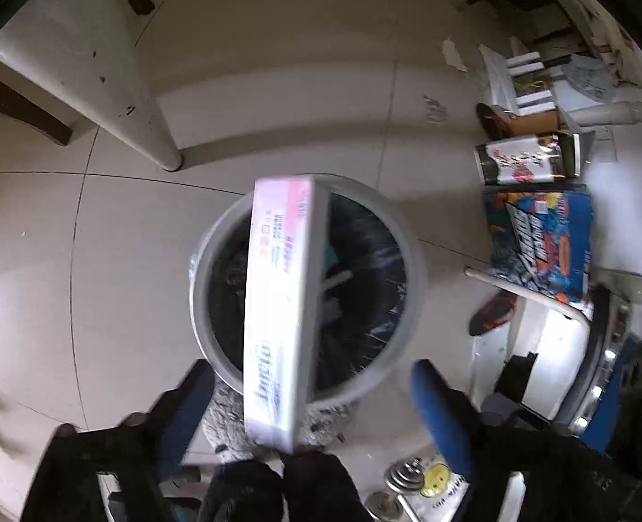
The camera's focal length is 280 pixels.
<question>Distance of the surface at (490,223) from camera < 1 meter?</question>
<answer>yep</answer>
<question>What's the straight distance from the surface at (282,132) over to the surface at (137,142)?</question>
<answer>approx. 0.303 meters</answer>
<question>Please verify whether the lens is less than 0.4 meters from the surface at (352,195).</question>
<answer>yep</answer>
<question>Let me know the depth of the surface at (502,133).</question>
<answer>approx. 0.643 meters</answer>
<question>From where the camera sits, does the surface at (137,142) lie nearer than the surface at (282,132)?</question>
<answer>yep</answer>
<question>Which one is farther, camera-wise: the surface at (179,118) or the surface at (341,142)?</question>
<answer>the surface at (341,142)</answer>
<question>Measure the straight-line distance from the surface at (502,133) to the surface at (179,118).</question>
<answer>approx. 0.837 meters</answer>
